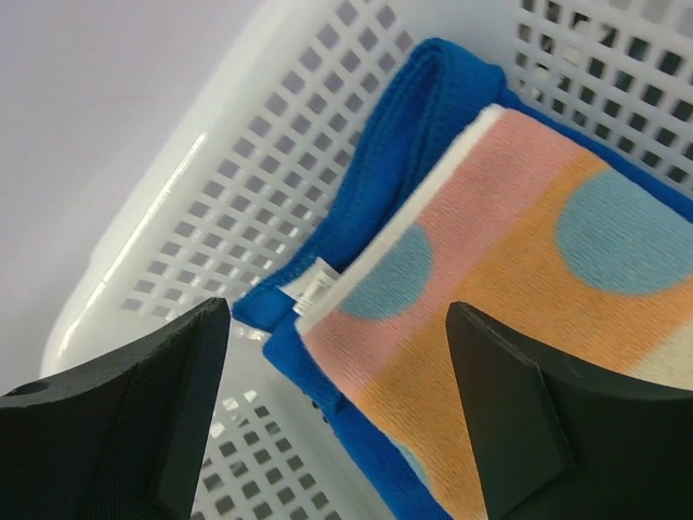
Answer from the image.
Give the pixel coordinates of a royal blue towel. (390, 130)
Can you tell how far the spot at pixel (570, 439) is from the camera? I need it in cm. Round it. 7
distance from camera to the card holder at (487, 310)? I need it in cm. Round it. No card holder visible
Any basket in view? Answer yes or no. Yes
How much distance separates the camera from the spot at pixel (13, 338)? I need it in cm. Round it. 19
